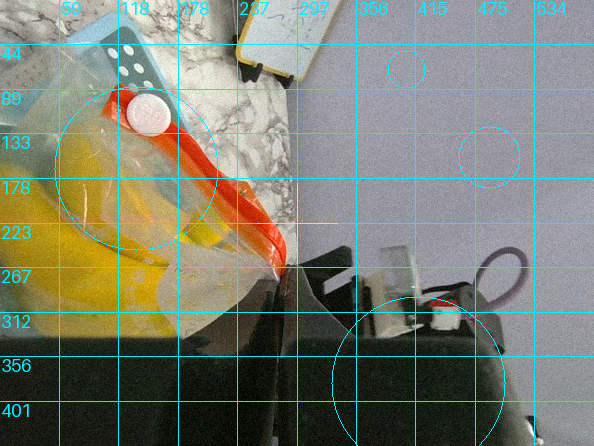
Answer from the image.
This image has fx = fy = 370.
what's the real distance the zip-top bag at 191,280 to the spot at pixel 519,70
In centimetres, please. 73.9
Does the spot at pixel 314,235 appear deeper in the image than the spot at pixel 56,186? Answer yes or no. Yes.
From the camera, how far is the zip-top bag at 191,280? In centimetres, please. 17.7
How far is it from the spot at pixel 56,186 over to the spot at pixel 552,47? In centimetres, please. 78.4
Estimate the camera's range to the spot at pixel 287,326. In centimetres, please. 8.6
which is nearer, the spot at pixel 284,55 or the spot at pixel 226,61 spot at pixel 226,61
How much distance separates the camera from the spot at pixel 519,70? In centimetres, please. 66.4
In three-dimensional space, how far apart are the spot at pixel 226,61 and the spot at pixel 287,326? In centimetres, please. 55.1
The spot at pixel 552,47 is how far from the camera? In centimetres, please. 63.6
